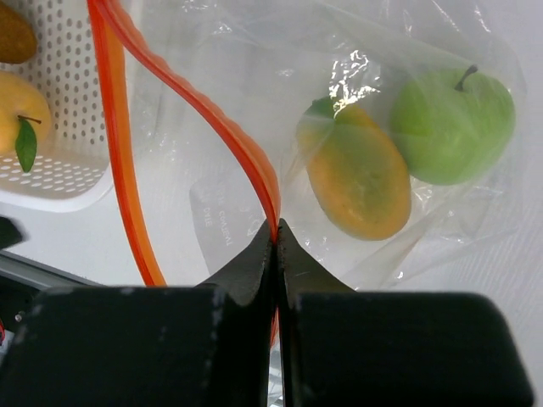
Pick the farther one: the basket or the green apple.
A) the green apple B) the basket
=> B) the basket
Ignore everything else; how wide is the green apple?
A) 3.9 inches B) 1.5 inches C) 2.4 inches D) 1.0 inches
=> A) 3.9 inches
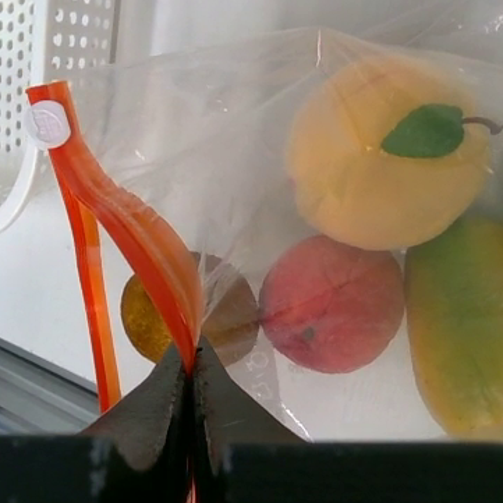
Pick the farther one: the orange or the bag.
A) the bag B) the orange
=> A) the bag
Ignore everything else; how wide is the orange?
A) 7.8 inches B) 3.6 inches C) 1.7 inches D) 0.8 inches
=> B) 3.6 inches
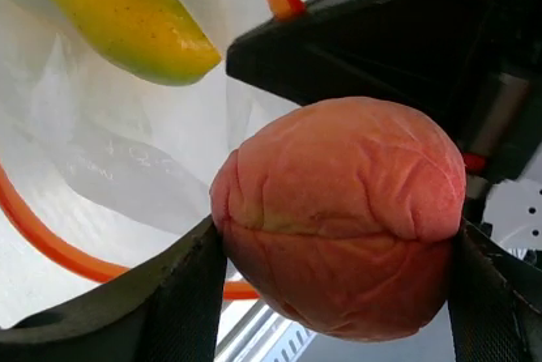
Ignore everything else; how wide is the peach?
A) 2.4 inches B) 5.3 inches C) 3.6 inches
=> A) 2.4 inches
